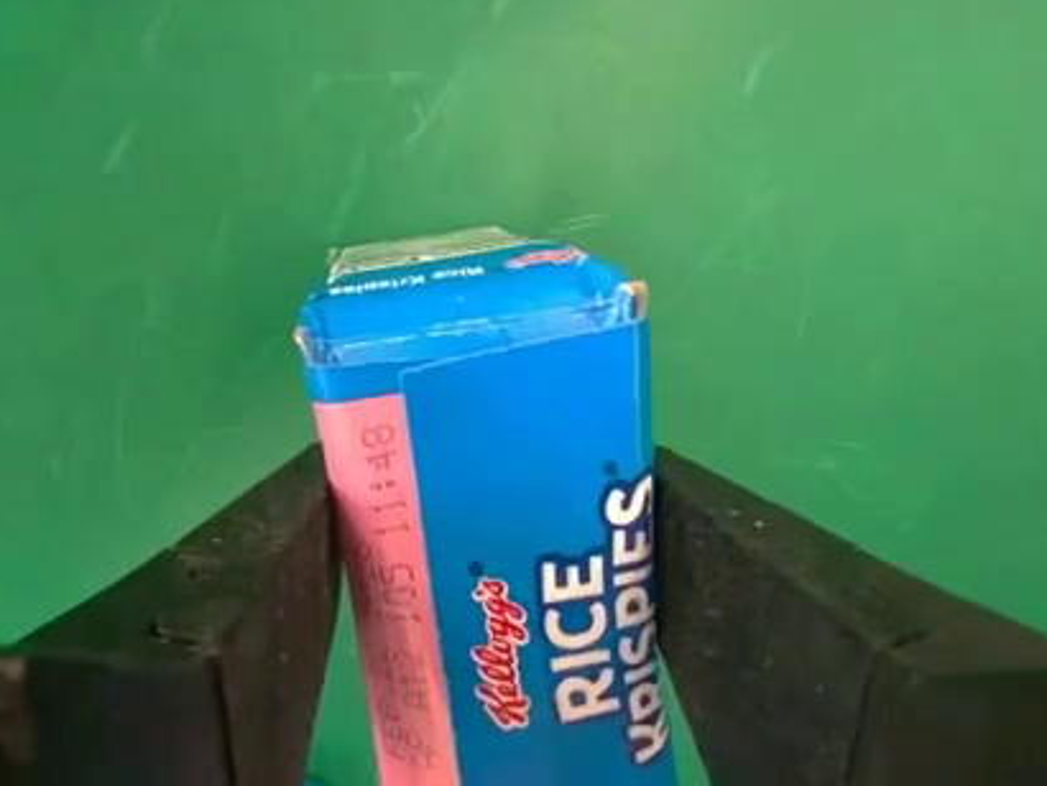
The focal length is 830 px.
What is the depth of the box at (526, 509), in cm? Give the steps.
Real size ≈ 3.4 cm
Edge pixels: (339, 521), (653, 501)
Size in pixels = sqrt((653 - 339)^2 + (521 - 501)^2) = 315 px
Distance = focal length * real size / size in pixels = 830 * 3.4 / 315 = 9.0 cm
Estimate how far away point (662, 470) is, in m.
0.094
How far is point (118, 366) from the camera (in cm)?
20.9
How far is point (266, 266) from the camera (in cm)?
20.7
